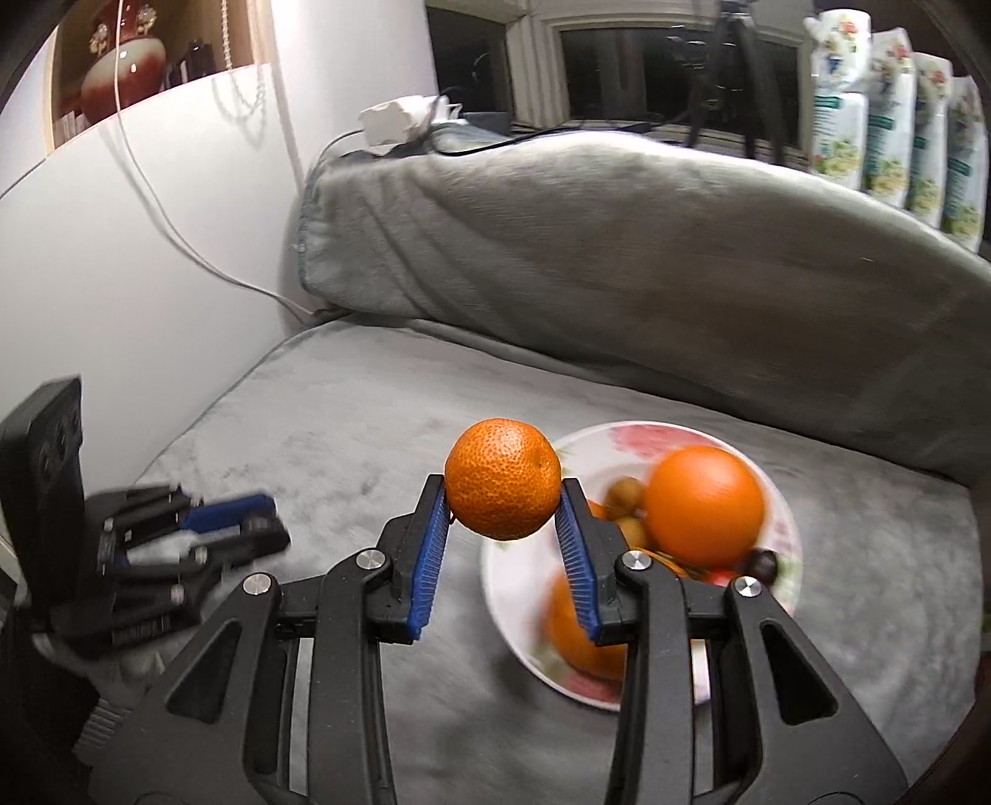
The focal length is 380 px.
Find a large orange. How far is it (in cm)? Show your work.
Position in the image: (500, 470)
Edge pixels: (502, 419), (502, 540)
Apparent span = 540 - 419 = 121 px
Actual span: about 3.6 cm
Distance from the camera = focal length * actual span / apparent span = 380 * 3.6 / 121 = 11.3 cm
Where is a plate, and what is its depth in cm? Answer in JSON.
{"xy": [518, 571], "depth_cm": 18.7}
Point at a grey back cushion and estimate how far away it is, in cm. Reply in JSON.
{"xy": [779, 297], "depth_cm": 19.9}
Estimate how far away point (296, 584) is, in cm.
7.1
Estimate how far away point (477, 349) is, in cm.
38.9
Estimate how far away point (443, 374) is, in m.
0.363
